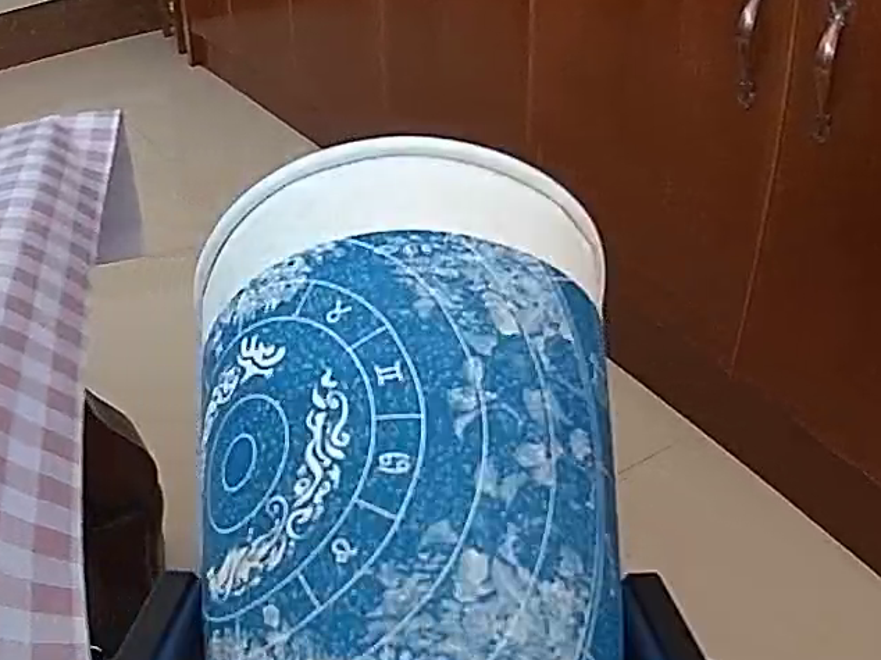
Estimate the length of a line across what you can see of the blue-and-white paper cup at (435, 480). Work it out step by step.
Real span ≈ 5.5 cm
Endpoints: (201, 490), (612, 474)
Span in the image = √((612 - 201)² + (490 - 474)²) = 411 px
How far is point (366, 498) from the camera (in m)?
0.096
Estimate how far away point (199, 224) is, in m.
1.449
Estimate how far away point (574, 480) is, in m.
0.106
